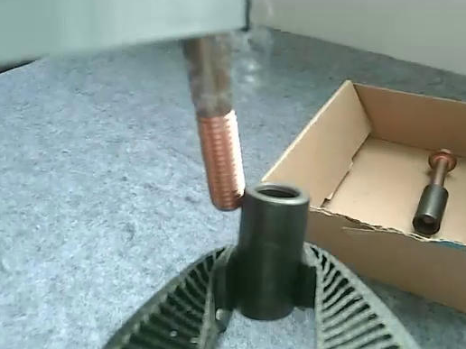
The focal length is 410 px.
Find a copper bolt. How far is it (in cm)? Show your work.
Position in the image: (442, 161)
Edges: (428, 159), (448, 172)
Apparent span = √((448 − 428)² + (172 − 159)²) = 24 px
Actual span ≈ 1.9 cm
Distance from the camera = focal length × actual span ÷ apparent span = 410 × 1.9 ÷ 24 = 32.5 cm
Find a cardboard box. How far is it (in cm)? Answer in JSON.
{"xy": [359, 155], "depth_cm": 34.5}
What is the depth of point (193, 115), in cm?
42.4
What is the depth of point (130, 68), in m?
0.533
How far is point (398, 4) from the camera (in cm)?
47.1
